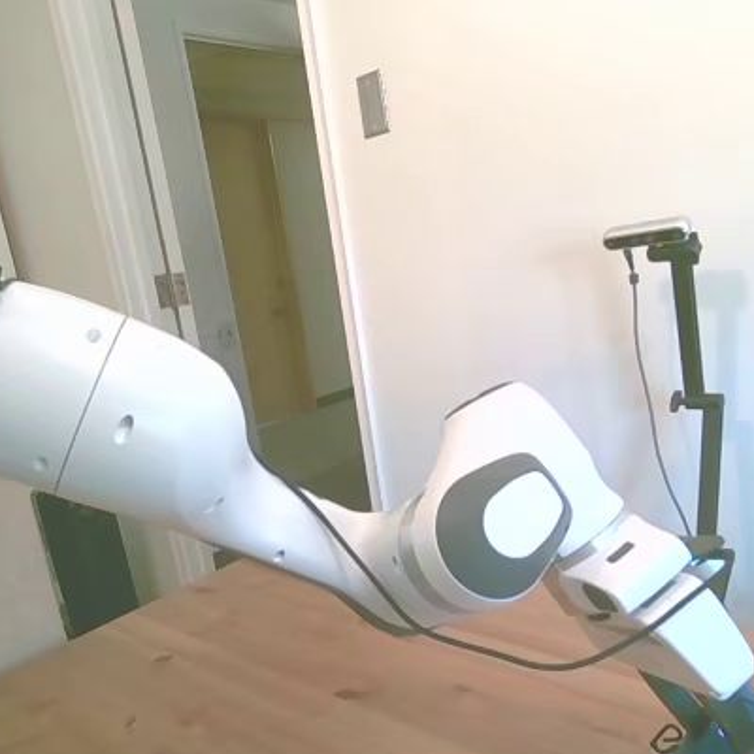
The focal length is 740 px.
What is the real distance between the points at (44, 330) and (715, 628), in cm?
43.3
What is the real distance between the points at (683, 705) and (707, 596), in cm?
16.5
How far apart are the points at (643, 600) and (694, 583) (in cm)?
3.6
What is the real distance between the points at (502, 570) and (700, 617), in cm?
13.3
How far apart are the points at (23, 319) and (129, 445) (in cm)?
8.2
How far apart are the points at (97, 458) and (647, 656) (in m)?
0.405
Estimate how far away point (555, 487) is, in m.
0.502
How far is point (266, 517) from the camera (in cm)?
52.0
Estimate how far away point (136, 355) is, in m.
0.392
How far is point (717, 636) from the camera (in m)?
0.475
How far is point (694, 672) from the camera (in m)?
0.474
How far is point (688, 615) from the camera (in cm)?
47.7
